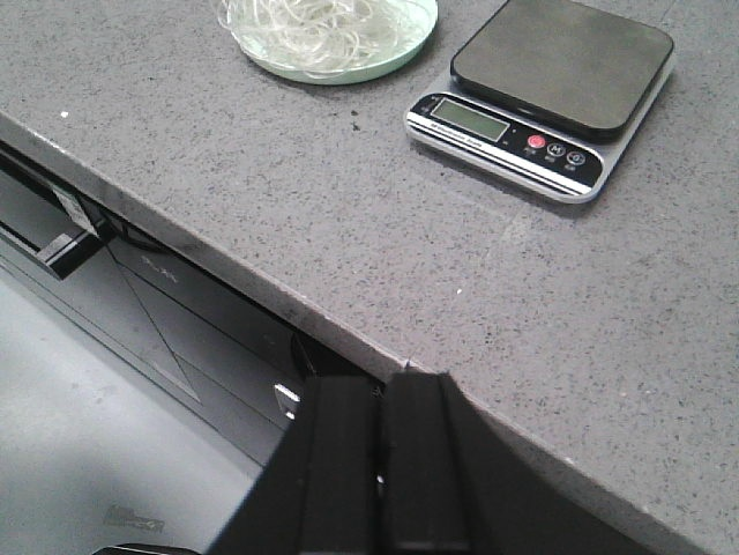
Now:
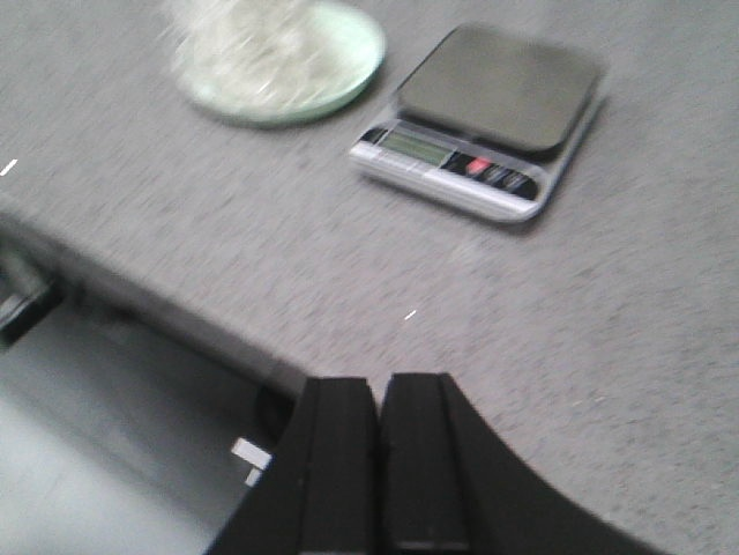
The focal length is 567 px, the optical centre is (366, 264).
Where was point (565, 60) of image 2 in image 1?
[636, 34]
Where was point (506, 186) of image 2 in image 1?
[564, 166]
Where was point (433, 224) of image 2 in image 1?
[486, 200]
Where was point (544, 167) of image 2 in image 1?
[605, 148]
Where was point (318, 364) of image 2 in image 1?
[365, 334]
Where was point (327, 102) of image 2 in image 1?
[380, 66]
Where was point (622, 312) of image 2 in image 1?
[678, 304]
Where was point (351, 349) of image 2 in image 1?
[399, 322]
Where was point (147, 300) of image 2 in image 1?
[197, 257]
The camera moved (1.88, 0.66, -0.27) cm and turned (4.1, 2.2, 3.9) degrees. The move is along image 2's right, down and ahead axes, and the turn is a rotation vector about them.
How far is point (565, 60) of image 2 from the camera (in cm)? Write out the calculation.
Same point in image 1: (636, 34)
Lens distortion: small
With the camera's turn undone = (636, 34) rotated by (-4.1, -2.2, -3.9) degrees = (589, 67)
Parallax in x = 589 - 565 = 24 px
Pixels from centre = 589 - 366 = 223 px
Depth = (focal length * move right - pixels from centre * move ahead) / parallax = (567 * 1.88 - 223 * (-0.27)) / 24 = (1065.96 - (-60.21)) / 24 = 1126.17 / 24 = 46.9 cm
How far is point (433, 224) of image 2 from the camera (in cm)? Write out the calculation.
Same point in image 1: (486, 200)
Lens distortion: small
With the camera's turn undone = (486, 200) rotated by (-4.1, -2.2, -3.9) degrees = (460, 234)
Parallax in x = 460 - 433 = 27 px
Pixels from centre = 460 - 366 = 94 px
Depth = (focal length * move right - pixels from centre * move ahead) / parallax = (567 * 1.88 - 94 * (-0.27)) / 27 = (1065.96 - (-25.38)) / 27 = 1091.34 / 27 = 40.4 cm
